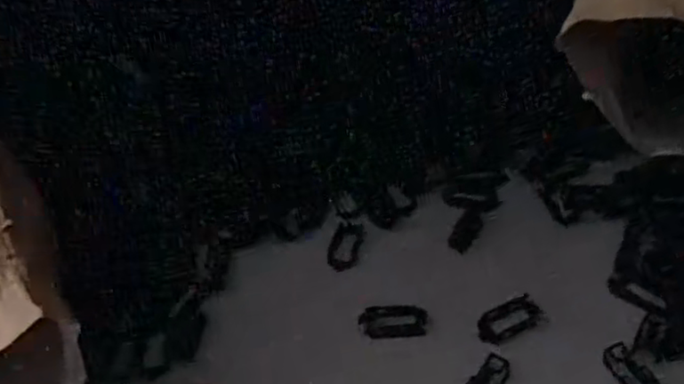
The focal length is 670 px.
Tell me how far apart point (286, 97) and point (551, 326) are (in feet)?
0.938

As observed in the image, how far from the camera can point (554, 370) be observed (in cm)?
45.4

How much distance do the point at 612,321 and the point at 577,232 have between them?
0.309 ft

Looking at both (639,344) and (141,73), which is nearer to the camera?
(639,344)

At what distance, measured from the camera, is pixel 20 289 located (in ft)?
1.164

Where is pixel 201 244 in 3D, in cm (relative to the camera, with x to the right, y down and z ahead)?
(-11.5, 4.4, 55.3)

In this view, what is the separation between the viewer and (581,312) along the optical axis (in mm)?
489

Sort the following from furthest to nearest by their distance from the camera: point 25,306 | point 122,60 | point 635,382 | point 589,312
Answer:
point 122,60, point 589,312, point 635,382, point 25,306

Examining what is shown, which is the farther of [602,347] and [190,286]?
[190,286]

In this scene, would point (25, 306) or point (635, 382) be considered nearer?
point (25, 306)

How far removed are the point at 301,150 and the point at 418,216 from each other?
11.7 cm

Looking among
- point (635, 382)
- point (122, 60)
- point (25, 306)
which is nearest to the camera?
point (25, 306)

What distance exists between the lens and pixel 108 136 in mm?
532

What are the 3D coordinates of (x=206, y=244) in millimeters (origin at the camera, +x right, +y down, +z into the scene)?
(-111, 43, 554)

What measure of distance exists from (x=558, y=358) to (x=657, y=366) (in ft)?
0.219

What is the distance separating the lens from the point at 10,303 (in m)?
0.351

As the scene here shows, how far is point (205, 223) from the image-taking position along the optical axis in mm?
557

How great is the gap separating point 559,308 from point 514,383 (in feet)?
0.255

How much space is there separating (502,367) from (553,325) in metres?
0.059

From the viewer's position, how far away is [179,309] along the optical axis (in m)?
0.533

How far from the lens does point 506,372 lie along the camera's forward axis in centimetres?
45.4

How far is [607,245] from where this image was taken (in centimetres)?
52.5

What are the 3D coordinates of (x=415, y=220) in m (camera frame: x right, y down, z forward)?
(0.065, 0.025, 0.580)
